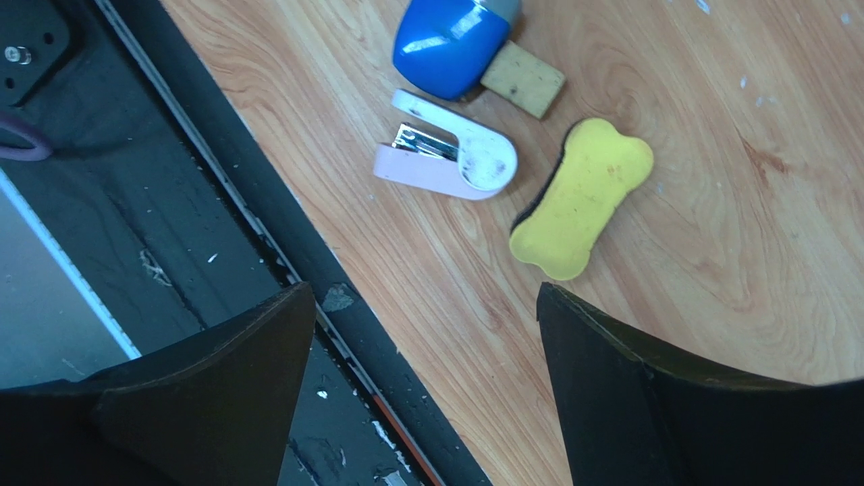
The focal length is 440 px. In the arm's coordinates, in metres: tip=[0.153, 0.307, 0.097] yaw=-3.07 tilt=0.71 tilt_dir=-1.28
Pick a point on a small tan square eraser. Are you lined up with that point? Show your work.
Small tan square eraser: at (520, 76)
Going straight down, the gripper lands at: (455, 243)
Error right in the image ≈ 0.031 m
Error up in the image ≈ 0.080 m
Image right, in the arm's axes = (cos(yaw), sin(yaw)) = (cos(-3.07), sin(-3.07)) = (-0.997, -0.072)
Image up, in the arm's axes = (-sin(yaw), cos(yaw)) = (0.072, -0.997)
Move = error right * image right + error up * image up = 0.031 * (-0.997, -0.072) + 0.080 * (0.072, -0.997) = (-0.025, -0.082) m
New position = tip + move = (0.153, 0.307) + (-0.025, -0.082) = (0.128, 0.225) m
Distance to move = sqrt((-0.025)^2 + (-0.082)^2) = 0.086 m
Lined up (within 0.02 m)? 0.086 >= 0.02, so no
